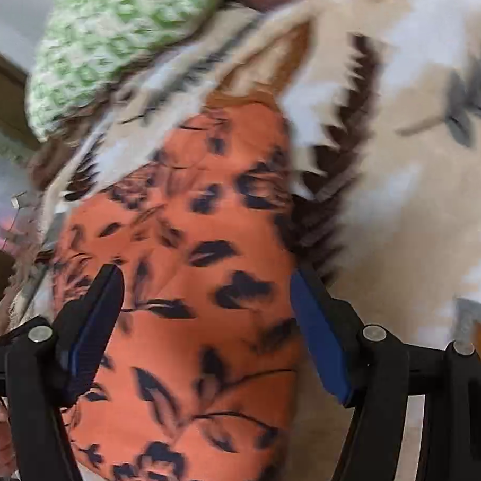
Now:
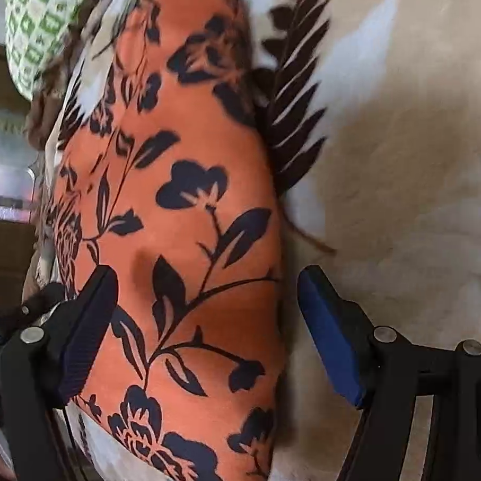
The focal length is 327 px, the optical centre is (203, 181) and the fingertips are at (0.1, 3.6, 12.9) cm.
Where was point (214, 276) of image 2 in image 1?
[255, 364]
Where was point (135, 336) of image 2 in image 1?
[170, 402]
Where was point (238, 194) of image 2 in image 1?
[280, 301]
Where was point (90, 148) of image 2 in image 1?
[108, 215]
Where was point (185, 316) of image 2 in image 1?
[227, 393]
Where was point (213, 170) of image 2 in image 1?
[264, 280]
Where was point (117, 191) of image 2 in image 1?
[166, 279]
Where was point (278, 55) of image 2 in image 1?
[314, 190]
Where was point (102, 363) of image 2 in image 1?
[118, 419]
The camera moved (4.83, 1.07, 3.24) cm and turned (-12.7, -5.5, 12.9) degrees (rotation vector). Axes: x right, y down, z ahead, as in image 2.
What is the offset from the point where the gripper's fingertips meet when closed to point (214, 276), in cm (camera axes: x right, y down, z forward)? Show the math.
In image 1: (255, 364)
Lens distortion: too large to triangulate
Estimated depth ~ 11.6 cm
Right of the camera = (x - centre x) * depth / focal length = (214 - 203) * 11.6 / 327 = 0.4 cm
Down from the camera = (y - centre y) * depth / focal length = (276 - 181) * 11.6 / 327 = 3.4 cm
From the fingertips = (right, down, depth) - fingertips = (0.4, 3.4, 11.6) - (0.1, 3.6, 12.9) = (0.3, -0.2, -1.3) cm
Is that point where the fingertips would close? yes
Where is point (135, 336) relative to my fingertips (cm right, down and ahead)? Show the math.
In image 1: (170, 402)
Lens distortion: too large to triangulate
Estimated depth ~ 12.6 cm
Right of the camera ~ -2.9 cm
Down from the camera ~ 6.6 cm
From the fingertips = (right, down, depth) - fingertips = (-2.9, 6.6, 12.6) - (0.1, 3.6, 12.9) = (-3.0, 3.0, -0.3) cm
Is that point where the fingertips would close? no
